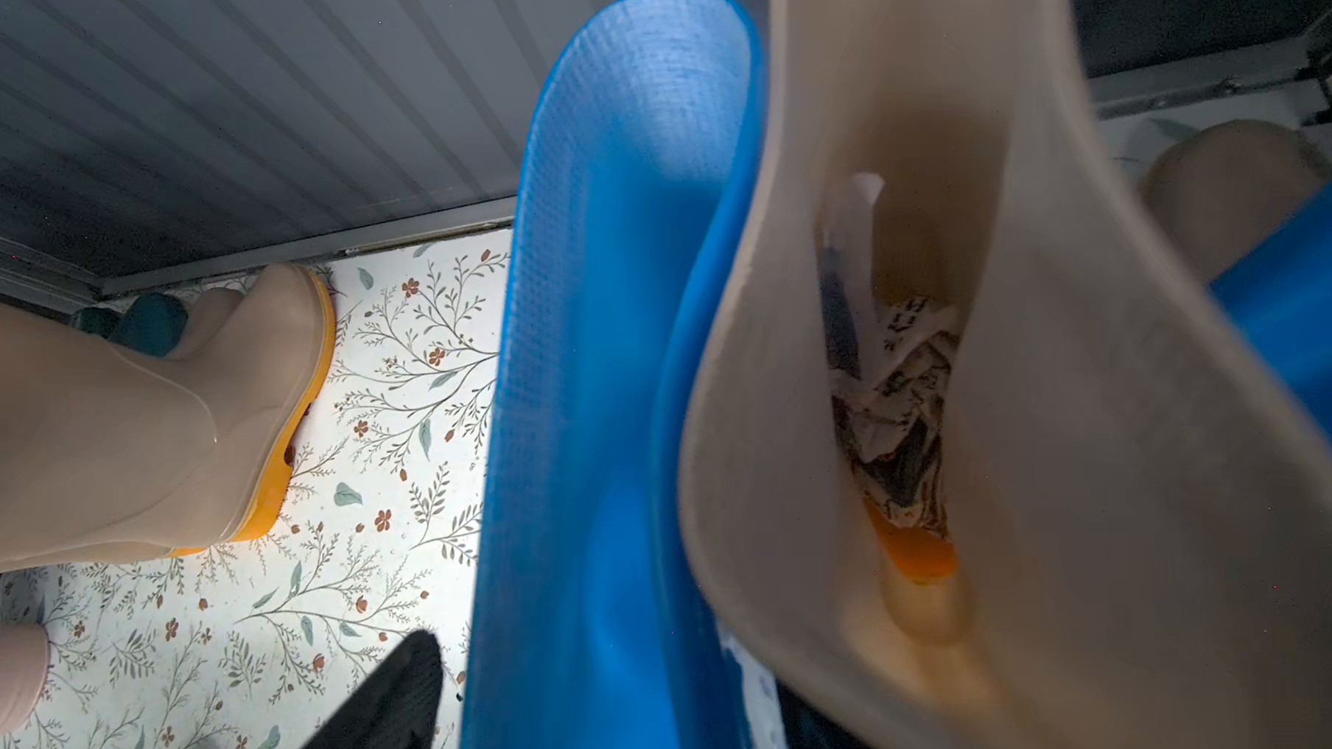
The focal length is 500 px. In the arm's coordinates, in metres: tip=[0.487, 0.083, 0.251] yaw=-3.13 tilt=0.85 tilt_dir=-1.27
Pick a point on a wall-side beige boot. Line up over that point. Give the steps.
Wall-side beige boot: at (103, 454)
Where the gripper would land: (732, 599)
Gap right in the image ≈ -0.379 m
Gap up in the image ≈ 0.075 m
Image right, in the arm's axes = (cos(yaw), sin(yaw)) = (cos(-3.13), sin(-3.13)) = (-1.000, -0.012)
Image up, in the arm's axes = (-sin(yaw), cos(yaw)) = (0.012, -1.000)
Move = gap right × image right + gap up × image up = -0.379 × (-1.000, -0.012) + 0.075 × (0.012, -1.000) = (0.380, -0.070) m
New position = tip + move = (0.487, 0.083) + (0.380, -0.070) = (0.867, 0.013) m
Distance to move = √(0.380² + (-0.070)²) = 0.386 m
Lined up to begin with (within 0.02 m)? 0.386 ≥ 0.02, so no
